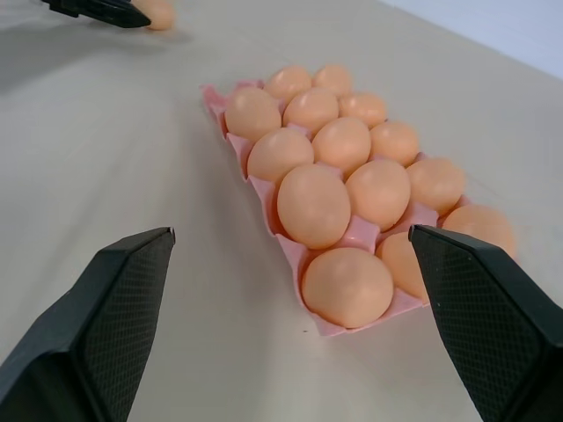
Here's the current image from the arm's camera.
the tan egg at pixel [347, 287] width (cm): 4.3
viewer distance to the tan egg at pixel [347, 287] (cm): 16.3
